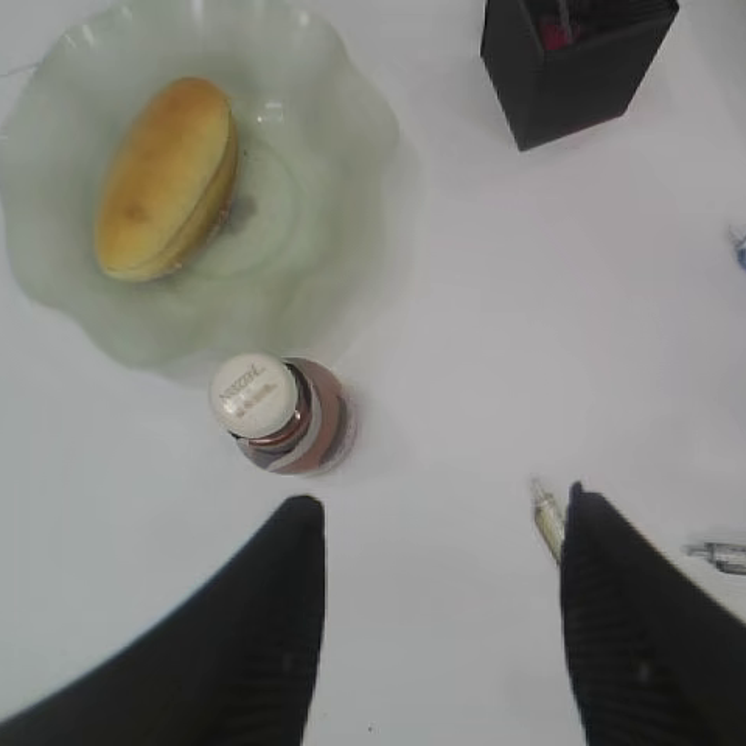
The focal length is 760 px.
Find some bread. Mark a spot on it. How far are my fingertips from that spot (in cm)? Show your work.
Where the fingertips would meet: at (445, 549), depth ≈ 12.0 cm
Bread: at (173, 170), depth ≈ 40.7 cm
Forward = object depth − fingertip depth = 40.7 − 12.0 = 28.7 cm
Right of the fingertips ≈ -13.9 cm
Down from the fingertips ≈ -12.6 cm
Straight-line distance = √(forward² + right² + down²) = √(28.7² + (-13.9)² + (-12.6)²) = 34.3 cm
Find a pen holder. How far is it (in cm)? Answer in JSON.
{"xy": [557, 92], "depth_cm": 41.8}
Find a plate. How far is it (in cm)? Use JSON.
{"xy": [291, 255], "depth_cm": 46.4}
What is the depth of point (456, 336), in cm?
46.0
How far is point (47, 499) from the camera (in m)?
0.441
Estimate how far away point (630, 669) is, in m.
0.087
